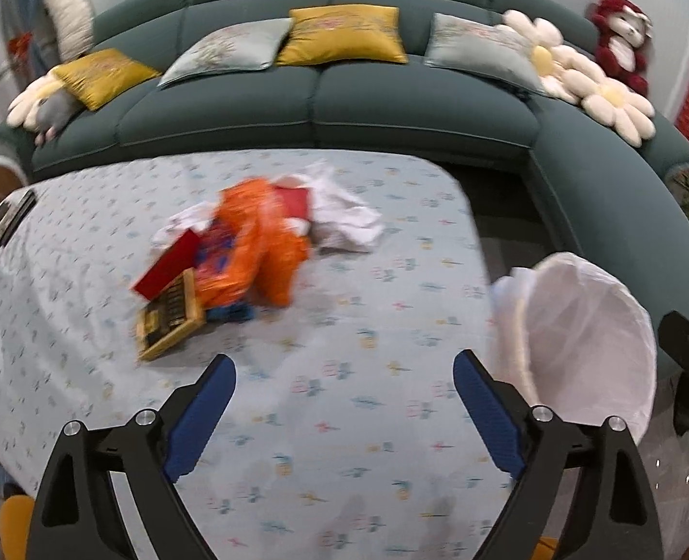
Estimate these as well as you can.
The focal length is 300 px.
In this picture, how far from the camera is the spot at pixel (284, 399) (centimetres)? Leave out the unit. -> 23.4
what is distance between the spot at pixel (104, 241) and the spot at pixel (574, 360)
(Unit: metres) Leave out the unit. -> 0.736
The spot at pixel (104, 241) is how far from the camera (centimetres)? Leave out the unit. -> 32.6
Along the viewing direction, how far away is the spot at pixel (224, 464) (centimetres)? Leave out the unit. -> 19.8
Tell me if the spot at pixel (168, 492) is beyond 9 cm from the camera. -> nope
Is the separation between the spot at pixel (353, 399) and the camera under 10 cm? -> nope
